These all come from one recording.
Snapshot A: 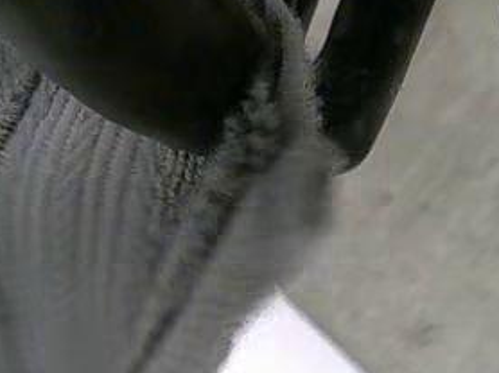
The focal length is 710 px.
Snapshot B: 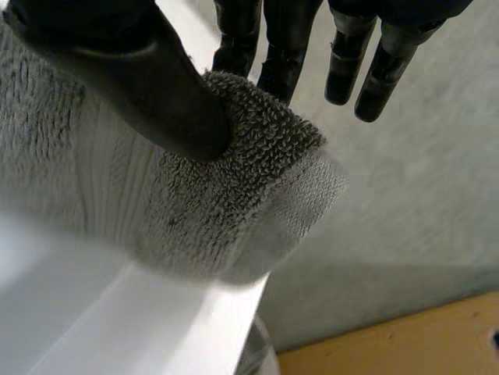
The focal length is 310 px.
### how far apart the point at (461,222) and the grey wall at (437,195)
3.6 inches

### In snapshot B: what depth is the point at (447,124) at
24.2 inches

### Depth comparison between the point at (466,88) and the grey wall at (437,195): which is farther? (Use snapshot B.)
The grey wall at (437,195)

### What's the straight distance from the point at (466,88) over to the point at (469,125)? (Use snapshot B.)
2.9 inches

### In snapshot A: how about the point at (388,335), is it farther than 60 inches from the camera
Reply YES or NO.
NO

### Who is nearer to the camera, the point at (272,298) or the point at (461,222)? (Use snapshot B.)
The point at (461,222)

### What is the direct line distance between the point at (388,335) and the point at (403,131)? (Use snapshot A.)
8.0 inches

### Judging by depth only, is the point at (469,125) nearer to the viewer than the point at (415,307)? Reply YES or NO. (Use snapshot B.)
YES

